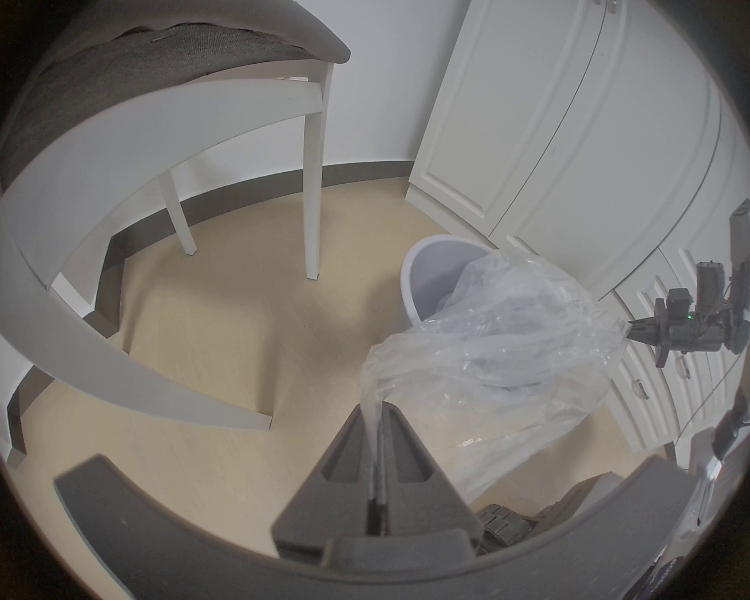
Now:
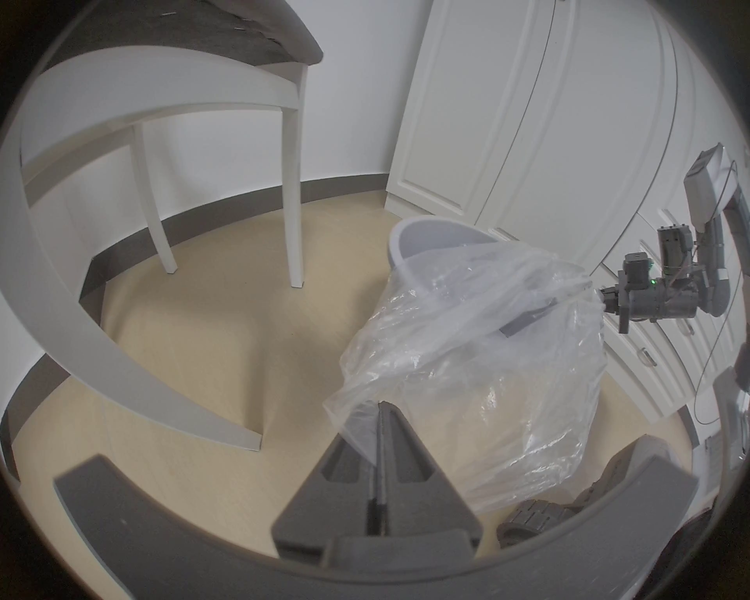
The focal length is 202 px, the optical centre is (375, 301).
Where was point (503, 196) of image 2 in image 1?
[527, 205]
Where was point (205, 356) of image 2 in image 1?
[223, 341]
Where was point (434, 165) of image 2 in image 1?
[460, 162]
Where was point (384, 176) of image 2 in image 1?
[409, 164]
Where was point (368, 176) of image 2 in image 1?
[392, 163]
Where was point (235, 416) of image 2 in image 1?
[249, 398]
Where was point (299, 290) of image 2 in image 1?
[313, 282]
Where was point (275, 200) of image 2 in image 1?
[296, 184]
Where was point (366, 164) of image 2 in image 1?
[392, 151]
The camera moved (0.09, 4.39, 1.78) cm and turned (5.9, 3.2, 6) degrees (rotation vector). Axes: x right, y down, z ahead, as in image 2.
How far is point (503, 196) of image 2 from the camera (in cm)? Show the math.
Same point in image 1: (527, 205)
Lens distortion: too large to triangulate
Depth by eye ≈ 50.6 cm
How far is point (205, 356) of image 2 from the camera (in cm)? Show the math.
Same point in image 1: (223, 341)
Lens distortion: too large to triangulate
Depth by eye ≈ 29.3 cm
